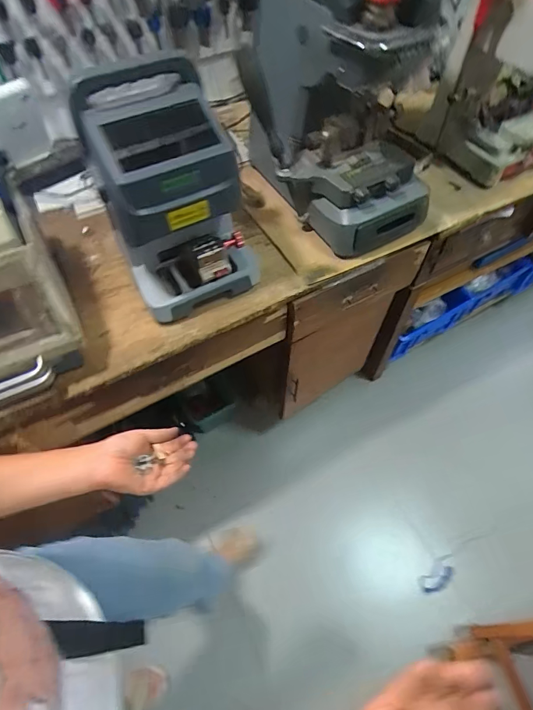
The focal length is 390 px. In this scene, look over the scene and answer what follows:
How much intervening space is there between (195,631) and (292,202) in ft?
3.826

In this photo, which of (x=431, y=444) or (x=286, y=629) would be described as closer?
(x=286, y=629)

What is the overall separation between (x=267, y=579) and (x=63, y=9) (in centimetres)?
149.4

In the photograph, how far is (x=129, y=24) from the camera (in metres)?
0.815

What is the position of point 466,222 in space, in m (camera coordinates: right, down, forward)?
(0.453, -0.299, 0.885)

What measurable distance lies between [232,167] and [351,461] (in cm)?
108.6

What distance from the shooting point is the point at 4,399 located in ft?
1.938

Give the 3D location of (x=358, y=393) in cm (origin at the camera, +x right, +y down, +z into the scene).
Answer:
(34.7, 14.7, 145.5)

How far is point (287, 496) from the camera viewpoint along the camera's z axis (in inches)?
51.19

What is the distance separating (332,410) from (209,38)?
3.799ft

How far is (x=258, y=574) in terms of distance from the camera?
1159 mm

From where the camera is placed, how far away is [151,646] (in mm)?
1052

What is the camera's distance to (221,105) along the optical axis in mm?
1061

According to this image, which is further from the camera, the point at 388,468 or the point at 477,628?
the point at 388,468

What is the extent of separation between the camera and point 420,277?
1.024m

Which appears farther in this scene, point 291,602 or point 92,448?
point 291,602

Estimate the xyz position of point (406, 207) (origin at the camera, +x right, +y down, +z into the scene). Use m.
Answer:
(0.275, -0.290, 0.770)

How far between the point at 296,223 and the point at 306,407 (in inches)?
31.29

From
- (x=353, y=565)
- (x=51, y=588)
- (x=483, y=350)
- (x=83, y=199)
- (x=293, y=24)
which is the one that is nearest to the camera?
(x=51, y=588)

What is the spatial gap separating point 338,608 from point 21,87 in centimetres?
152.1

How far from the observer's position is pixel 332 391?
4.836ft

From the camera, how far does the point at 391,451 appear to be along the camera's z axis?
4.520ft

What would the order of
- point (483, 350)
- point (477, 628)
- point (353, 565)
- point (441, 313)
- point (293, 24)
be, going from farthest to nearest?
point (483, 350), point (441, 313), point (353, 565), point (477, 628), point (293, 24)
